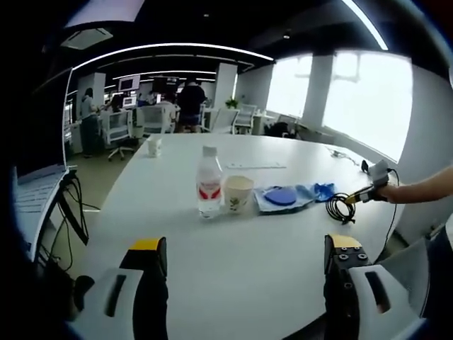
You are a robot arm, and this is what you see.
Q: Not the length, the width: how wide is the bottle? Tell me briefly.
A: 0.049 m, roughly.
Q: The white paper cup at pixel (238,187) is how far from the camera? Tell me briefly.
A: Roughly 0.354 m from the viewpoint.
